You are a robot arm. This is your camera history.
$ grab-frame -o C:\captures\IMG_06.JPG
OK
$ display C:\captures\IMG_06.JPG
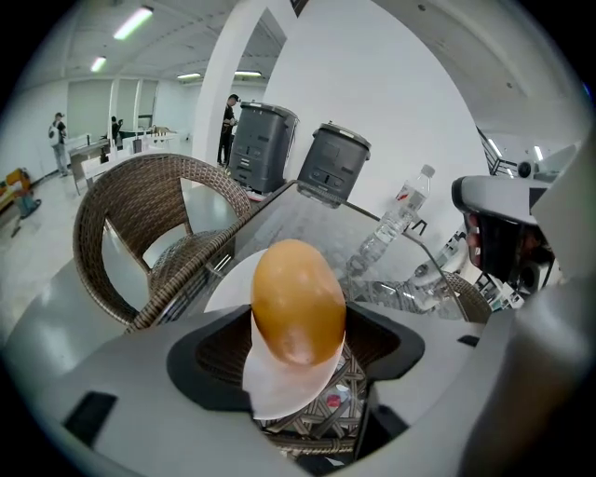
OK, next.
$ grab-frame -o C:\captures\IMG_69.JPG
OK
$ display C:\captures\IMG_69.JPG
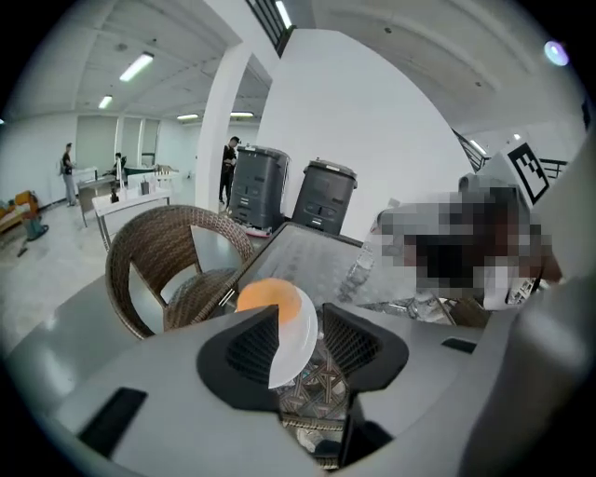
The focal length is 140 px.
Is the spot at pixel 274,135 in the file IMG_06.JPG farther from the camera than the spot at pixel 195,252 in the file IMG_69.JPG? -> Yes.
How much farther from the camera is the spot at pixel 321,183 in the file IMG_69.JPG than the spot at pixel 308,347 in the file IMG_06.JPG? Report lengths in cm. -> 129.3
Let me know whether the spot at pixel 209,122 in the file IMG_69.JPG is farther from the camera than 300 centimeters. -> No.
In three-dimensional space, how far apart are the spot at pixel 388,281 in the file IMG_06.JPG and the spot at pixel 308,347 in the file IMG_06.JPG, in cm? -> 25.1
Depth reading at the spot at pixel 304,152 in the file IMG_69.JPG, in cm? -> 191.8
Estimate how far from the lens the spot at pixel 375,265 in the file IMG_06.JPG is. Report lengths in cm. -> 27.1
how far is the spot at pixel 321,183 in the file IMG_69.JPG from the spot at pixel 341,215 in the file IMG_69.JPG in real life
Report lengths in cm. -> 39.8
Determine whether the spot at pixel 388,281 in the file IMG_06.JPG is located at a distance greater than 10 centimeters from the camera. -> Yes.
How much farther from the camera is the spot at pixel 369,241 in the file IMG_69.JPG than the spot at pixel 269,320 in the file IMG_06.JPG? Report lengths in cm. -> 33.1
